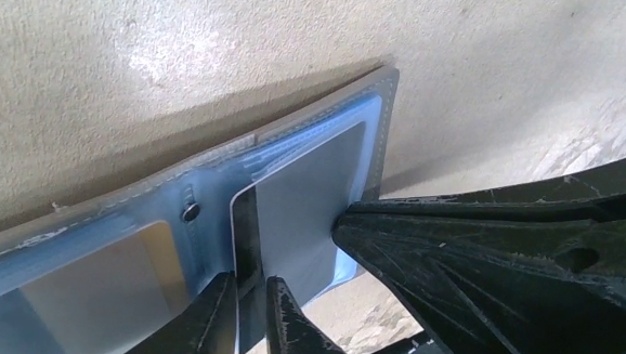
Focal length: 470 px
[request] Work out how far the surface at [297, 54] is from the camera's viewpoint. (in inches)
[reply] 5.3 inches
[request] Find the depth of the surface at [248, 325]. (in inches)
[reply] 6.6 inches
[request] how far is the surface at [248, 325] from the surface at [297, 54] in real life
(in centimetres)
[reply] 9.8 centimetres
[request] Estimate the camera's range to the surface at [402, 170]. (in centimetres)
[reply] 19.5 centimetres
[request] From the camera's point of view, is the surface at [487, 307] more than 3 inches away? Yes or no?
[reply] yes
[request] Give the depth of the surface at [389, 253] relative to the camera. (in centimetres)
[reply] 16.1 centimetres
